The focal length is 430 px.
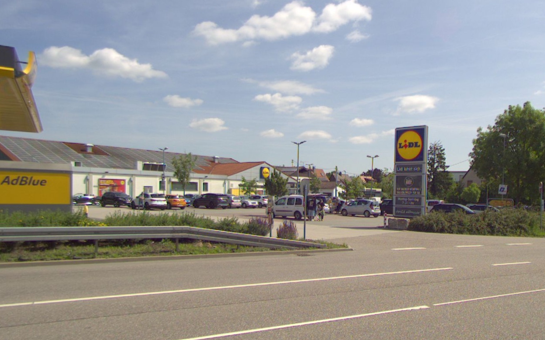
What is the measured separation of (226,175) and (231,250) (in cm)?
5973

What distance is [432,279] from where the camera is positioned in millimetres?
8101

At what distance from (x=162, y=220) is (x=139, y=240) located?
100 cm

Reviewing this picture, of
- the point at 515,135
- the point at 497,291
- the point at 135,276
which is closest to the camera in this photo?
the point at 497,291

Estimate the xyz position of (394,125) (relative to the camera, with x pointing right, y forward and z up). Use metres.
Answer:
(7.61, 26.41, 2.69)

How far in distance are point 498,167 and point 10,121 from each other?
1210 inches

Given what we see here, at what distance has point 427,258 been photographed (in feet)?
37.2

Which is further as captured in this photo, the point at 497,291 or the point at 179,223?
the point at 179,223

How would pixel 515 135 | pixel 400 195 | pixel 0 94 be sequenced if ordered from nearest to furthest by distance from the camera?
pixel 0 94, pixel 400 195, pixel 515 135

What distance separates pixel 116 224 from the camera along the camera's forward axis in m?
11.4

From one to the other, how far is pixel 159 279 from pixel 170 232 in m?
3.58

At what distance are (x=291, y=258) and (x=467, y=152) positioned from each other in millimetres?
24003

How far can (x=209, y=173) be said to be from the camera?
69170mm

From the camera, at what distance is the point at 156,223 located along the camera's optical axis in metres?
13.6

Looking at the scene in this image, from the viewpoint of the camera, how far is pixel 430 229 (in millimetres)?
21956

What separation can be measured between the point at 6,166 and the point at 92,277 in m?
11.6

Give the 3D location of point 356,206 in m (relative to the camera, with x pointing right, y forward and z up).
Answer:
(7.93, 39.81, -3.25)

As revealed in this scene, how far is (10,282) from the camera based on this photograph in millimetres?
8087

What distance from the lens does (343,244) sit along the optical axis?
13917 millimetres

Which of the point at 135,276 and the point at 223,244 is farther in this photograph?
the point at 223,244

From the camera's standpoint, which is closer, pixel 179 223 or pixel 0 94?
pixel 179 223

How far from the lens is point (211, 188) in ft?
228

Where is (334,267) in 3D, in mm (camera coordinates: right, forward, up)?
(1467, 9878, -2187)
